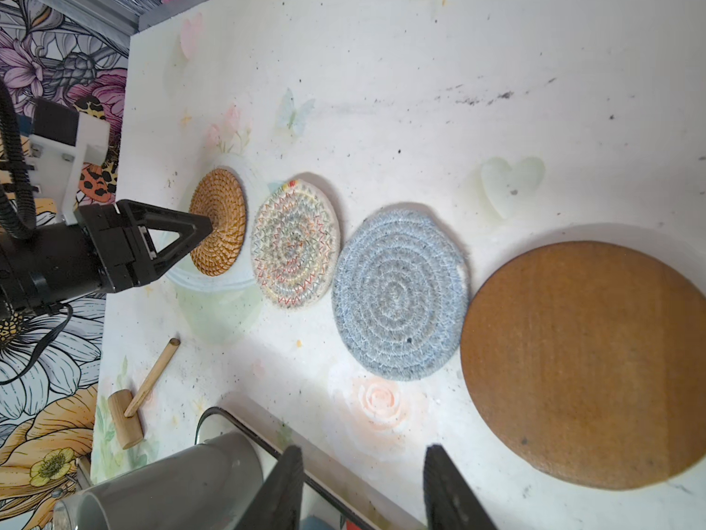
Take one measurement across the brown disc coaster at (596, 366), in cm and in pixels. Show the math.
Actual span ≈ 10.8 cm
Edges: (527, 462), (671, 268)
Span in the image = sqrt((671 - 527)^2 + (462 - 268)^2) = 242 px
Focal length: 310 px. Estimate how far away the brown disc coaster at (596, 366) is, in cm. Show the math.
Distance from the camera = focal length * actual span / span in the image = 310 * 10.8 / 242 = 13.8 cm
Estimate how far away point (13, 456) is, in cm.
52.3
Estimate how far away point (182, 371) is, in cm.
38.4
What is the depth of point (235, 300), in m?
0.326
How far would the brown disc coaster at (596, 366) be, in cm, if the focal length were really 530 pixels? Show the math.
Distance from the camera = focal length * actual span / span in the image = 530 * 10.8 / 242 = 23.7 cm
